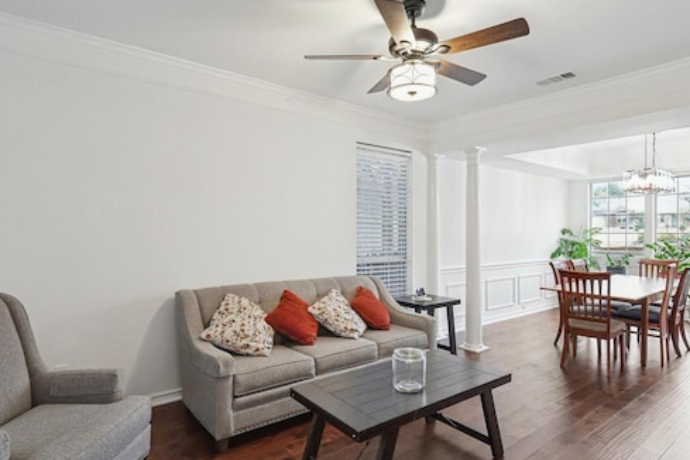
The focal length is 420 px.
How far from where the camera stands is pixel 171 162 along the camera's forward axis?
10.9ft

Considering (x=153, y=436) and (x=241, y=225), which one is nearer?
(x=153, y=436)

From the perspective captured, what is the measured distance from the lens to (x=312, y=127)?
13.6 feet

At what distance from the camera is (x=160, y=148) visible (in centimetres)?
327

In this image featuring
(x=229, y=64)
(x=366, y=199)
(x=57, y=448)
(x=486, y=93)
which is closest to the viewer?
(x=57, y=448)

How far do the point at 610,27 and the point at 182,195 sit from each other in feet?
10.5

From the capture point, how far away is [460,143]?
4753 mm

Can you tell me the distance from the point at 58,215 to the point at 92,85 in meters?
0.94

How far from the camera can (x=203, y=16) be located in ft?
8.54

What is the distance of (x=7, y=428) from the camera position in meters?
1.91

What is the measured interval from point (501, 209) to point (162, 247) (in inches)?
193

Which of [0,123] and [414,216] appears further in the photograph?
[414,216]

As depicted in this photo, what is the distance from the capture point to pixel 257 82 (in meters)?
3.67

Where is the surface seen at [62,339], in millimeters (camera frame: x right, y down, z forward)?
(-1897, 737, 2864)

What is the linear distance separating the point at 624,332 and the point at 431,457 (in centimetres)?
279

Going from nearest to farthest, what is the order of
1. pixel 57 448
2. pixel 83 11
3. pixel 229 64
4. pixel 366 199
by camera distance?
pixel 57 448 → pixel 83 11 → pixel 229 64 → pixel 366 199

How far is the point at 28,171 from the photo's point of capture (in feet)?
9.12

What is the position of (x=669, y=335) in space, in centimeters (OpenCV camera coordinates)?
(355, 115, 452)

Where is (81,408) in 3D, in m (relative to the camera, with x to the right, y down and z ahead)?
(-1.29, 0.88, 2.08)

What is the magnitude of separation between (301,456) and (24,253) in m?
2.18

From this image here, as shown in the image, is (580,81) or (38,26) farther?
(580,81)

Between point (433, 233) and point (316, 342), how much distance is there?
91.9 inches

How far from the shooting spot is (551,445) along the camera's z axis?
2.57 m
